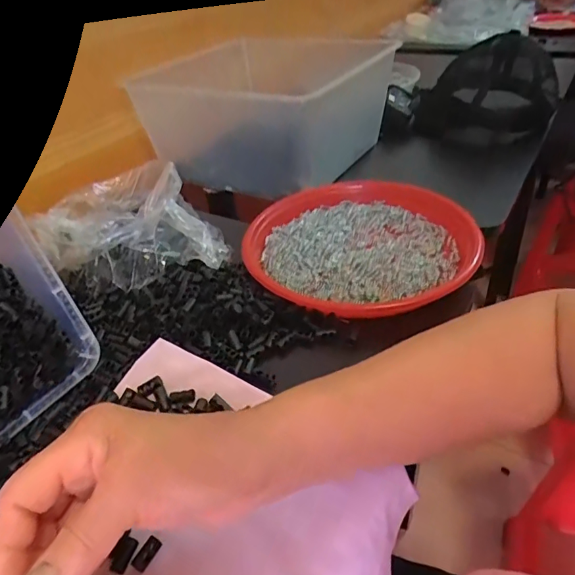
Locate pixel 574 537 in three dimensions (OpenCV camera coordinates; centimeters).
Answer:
(57.5, 50.0, 96.5)

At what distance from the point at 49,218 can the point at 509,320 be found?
416mm

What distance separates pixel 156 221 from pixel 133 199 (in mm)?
97

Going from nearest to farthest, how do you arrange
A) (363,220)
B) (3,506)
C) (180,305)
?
1. (3,506)
2. (180,305)
3. (363,220)

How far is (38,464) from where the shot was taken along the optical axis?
0.222m

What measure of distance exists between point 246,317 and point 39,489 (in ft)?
0.731

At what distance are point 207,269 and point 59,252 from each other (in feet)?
0.461

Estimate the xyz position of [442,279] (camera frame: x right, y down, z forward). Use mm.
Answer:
(148, -7, 459)

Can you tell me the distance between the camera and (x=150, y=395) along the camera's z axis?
36.6 centimetres

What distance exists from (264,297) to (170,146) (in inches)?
12.40

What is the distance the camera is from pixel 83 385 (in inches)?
14.84

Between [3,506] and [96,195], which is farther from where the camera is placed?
[96,195]

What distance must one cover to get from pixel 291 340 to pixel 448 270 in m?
0.178

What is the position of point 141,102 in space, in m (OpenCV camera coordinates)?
(-0.190, -0.240, 0.626)

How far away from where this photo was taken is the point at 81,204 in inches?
20.61

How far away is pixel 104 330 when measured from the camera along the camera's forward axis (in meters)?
0.441

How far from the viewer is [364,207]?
0.574m

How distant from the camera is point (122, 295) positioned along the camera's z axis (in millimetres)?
468

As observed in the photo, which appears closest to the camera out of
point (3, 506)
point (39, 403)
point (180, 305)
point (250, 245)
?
point (3, 506)

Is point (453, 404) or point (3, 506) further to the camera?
point (453, 404)

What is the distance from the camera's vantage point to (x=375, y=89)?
671 millimetres

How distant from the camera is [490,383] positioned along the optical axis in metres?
0.299

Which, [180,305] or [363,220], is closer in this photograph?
[180,305]
